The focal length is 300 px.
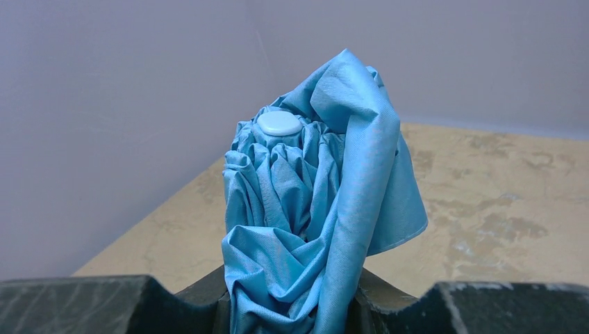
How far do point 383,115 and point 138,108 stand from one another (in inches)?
24.09

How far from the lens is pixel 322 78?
0.320 feet

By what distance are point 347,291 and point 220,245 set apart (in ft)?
1.456

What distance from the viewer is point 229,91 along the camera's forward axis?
71.6cm

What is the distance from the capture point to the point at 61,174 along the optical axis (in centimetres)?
51.2

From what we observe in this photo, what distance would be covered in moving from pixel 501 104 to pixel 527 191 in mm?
167

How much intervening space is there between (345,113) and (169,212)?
599mm

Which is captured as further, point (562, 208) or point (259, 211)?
point (562, 208)

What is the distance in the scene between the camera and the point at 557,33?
0.382 m

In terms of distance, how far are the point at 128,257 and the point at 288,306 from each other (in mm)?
565

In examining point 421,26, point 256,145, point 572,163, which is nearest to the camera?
point 256,145

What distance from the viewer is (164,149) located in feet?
2.068

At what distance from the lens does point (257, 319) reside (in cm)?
7.3

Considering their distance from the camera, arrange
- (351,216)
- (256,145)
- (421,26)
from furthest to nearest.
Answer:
(421,26) → (256,145) → (351,216)

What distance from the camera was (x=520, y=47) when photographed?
1.364ft

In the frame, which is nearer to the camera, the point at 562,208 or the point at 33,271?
the point at 562,208

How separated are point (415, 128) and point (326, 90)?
0.523 metres

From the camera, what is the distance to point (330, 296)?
0.241ft

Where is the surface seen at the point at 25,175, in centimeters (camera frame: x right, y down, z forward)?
(-44.1, 0.6, 47.8)

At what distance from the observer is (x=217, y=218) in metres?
0.545

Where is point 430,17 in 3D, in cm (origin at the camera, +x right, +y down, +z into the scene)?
(20.5, -24.1, 46.9)

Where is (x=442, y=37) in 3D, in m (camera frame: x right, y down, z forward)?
(0.227, -0.212, 0.474)

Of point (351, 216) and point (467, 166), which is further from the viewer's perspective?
point (467, 166)
